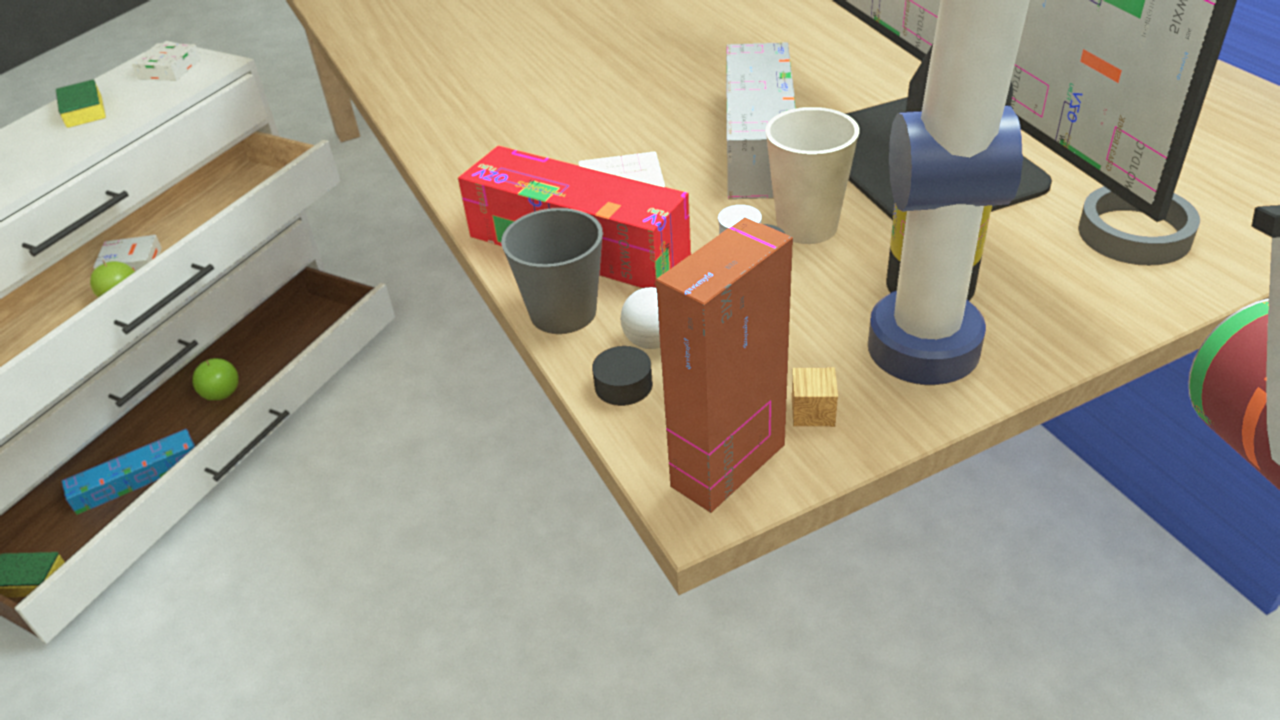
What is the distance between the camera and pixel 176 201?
175.7 centimetres

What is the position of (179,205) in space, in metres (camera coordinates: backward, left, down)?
(-1.765, 0.797, -0.268)

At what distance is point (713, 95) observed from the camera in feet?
3.854

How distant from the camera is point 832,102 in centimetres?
114.3

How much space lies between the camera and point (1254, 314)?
13.11 inches

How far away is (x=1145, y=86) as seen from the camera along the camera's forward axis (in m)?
0.732

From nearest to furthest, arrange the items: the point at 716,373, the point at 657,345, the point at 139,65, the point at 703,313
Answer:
the point at 703,313 → the point at 716,373 → the point at 657,345 → the point at 139,65

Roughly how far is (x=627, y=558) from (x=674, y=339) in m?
0.949

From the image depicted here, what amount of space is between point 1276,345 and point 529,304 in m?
0.640

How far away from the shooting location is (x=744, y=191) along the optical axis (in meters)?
1.002

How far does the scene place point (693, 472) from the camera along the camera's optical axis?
0.700 metres

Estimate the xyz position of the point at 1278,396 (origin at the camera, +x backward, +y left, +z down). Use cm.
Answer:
(-28.0, -17.5, 1.0)

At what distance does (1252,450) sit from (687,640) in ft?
3.810

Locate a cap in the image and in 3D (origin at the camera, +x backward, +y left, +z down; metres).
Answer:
(622,375), at (-0.794, 0.014, 0.012)

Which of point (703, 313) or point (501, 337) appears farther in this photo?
point (501, 337)

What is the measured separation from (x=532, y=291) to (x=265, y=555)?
0.957m

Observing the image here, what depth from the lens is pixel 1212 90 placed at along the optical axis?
110.6 cm

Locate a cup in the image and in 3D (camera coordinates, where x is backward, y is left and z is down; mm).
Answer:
(562, 284), at (-826, 63, -61)

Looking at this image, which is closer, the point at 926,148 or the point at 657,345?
the point at 926,148
